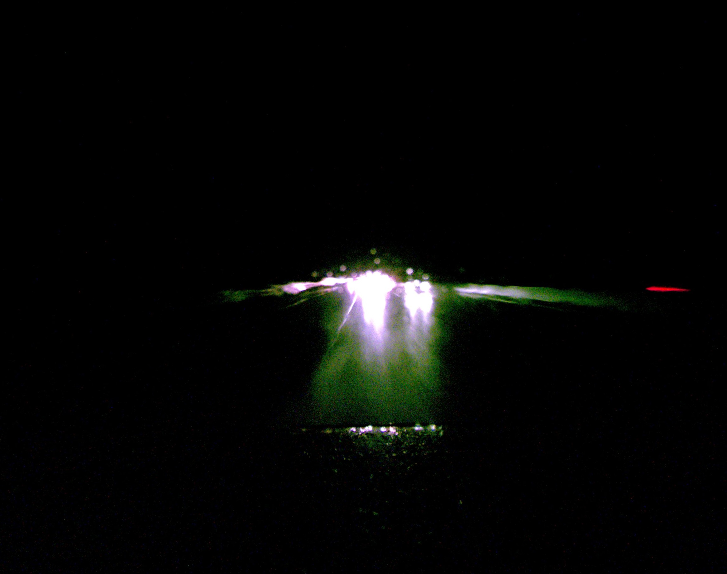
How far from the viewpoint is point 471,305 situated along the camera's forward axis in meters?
15.2

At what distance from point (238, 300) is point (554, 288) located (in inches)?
692

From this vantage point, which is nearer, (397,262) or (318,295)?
(397,262)

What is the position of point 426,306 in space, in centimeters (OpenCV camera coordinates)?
(351, 107, 1593)

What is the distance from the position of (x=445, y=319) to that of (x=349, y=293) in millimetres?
20207

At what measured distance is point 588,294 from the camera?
34.7ft

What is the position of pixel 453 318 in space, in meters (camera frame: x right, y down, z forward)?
(3.47, 1.22, 11.01)

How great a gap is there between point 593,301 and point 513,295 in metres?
5.50

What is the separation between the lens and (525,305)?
1430 centimetres

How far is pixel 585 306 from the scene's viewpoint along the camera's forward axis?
10.6 metres

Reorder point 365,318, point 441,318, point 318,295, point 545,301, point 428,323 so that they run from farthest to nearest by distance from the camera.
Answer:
point 318,295 > point 545,301 > point 365,318 > point 441,318 > point 428,323

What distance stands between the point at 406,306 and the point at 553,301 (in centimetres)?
684

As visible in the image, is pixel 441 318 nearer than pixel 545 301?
Yes

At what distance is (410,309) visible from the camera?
574 inches

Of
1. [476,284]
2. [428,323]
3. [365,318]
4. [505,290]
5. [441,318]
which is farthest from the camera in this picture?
[476,284]

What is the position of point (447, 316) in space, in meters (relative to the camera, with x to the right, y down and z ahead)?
(3.42, 1.21, 11.60)

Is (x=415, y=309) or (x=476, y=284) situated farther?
(x=476, y=284)

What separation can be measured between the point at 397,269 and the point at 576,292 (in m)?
10.8

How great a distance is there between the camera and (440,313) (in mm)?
12572

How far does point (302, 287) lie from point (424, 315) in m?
26.5

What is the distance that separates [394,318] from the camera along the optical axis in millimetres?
11457

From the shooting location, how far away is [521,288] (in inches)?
593

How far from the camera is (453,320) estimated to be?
10654mm
